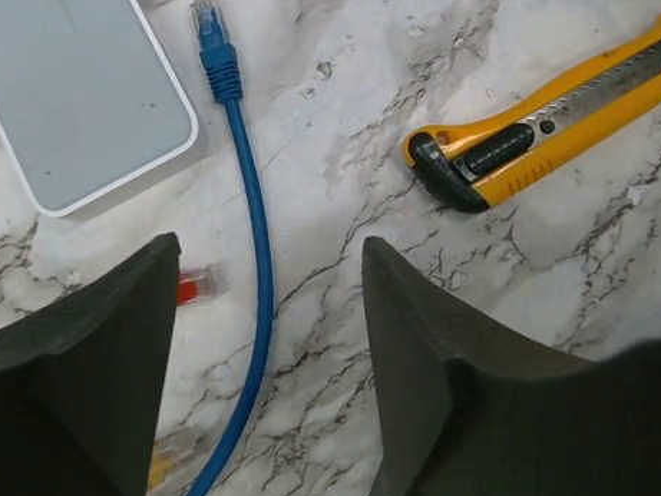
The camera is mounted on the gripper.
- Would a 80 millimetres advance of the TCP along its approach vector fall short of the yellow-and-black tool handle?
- no
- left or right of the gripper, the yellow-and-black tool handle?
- right
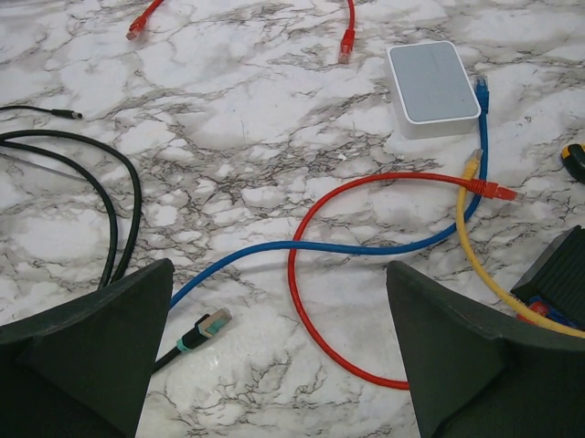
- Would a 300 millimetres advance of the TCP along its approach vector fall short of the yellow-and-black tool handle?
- no
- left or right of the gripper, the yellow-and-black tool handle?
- right
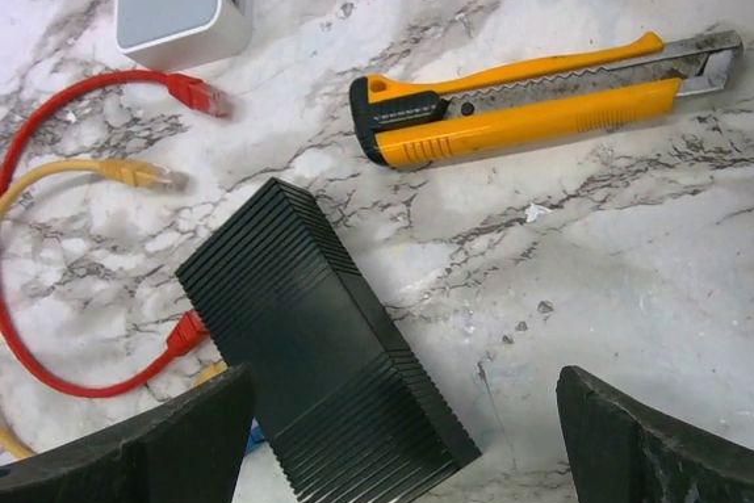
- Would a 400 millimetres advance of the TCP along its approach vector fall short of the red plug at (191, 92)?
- no
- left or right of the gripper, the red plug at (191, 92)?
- left
